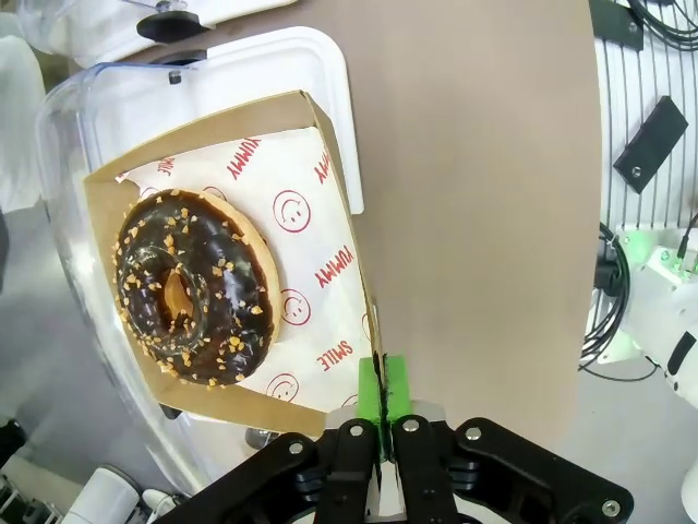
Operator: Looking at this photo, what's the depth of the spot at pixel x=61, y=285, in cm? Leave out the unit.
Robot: 164.3
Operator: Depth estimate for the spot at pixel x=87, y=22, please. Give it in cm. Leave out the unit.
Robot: 32.8
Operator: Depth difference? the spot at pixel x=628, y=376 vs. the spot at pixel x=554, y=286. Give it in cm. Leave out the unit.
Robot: 18.8
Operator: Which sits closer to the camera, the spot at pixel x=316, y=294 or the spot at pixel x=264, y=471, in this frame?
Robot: spot at pixel x=264, y=471
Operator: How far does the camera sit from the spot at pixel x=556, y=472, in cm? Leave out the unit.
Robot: 7.9
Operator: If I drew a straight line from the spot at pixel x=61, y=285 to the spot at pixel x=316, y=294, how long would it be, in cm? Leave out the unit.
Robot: 206.9
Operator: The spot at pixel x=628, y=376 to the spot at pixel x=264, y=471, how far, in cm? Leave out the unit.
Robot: 75.0
